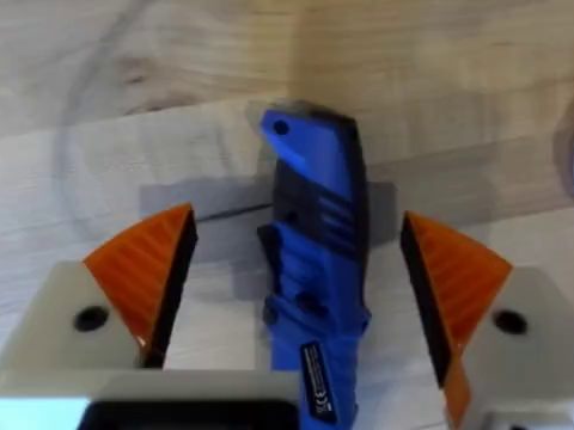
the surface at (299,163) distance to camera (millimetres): 196
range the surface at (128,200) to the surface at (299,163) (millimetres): 94
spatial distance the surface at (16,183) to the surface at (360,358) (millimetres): 216
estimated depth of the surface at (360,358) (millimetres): 273
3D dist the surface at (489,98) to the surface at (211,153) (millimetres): 150
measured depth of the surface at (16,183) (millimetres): 219
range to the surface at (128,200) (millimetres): 227
